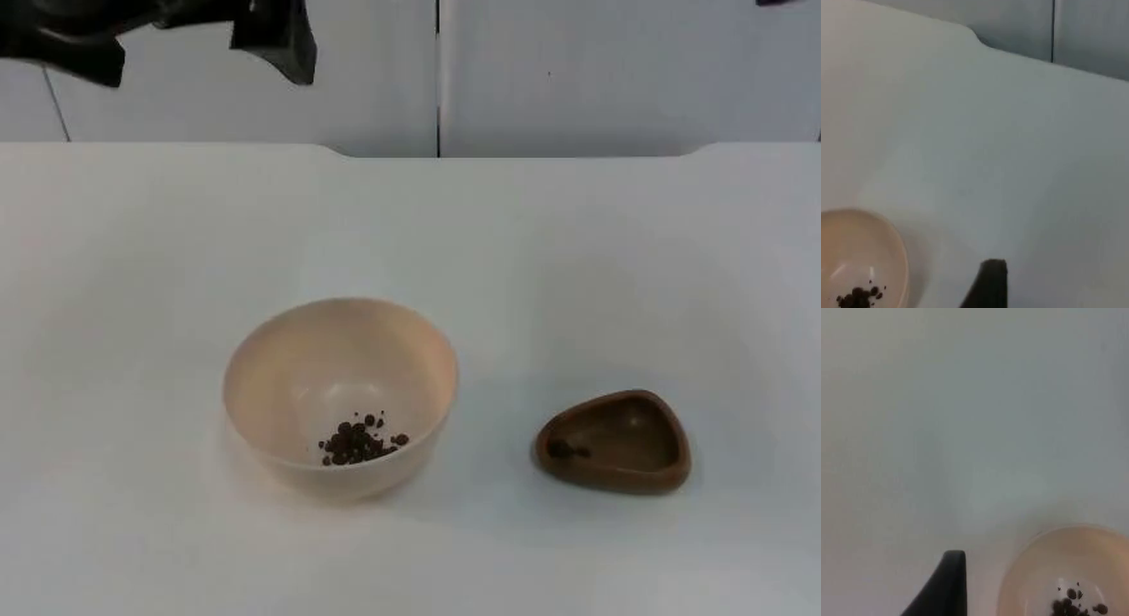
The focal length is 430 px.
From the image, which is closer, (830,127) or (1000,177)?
(1000,177)

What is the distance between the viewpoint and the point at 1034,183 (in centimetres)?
49.1

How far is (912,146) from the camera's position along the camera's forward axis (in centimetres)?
54.5

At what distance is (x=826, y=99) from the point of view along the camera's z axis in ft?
1.996

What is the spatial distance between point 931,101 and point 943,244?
0.208 metres

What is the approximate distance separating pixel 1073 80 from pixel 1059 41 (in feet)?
0.209

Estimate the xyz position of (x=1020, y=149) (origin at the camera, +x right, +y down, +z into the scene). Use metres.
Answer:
(0.055, -0.006, 0.521)

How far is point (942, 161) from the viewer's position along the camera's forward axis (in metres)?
0.526

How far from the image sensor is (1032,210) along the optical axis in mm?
472

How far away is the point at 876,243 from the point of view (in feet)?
1.452

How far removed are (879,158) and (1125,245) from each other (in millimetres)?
304

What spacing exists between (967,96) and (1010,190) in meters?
0.158

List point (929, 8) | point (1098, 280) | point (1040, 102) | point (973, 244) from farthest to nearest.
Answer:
point (929, 8) > point (1040, 102) > point (973, 244) > point (1098, 280)

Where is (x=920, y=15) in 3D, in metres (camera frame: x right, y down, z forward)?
(-0.083, -0.213, 0.687)

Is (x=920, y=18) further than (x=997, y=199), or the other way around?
(x=920, y=18)

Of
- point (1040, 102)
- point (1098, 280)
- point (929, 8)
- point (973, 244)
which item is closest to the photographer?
point (1098, 280)

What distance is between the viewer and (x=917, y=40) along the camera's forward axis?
0.656 metres

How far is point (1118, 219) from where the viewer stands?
0.453 metres

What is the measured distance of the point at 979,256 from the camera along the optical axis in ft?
1.476

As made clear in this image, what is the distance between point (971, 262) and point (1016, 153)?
144 millimetres

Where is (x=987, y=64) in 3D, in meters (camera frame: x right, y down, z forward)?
(0.018, -0.124, 0.609)

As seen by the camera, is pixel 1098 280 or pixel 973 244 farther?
pixel 973 244

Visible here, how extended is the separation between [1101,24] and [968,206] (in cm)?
28.4
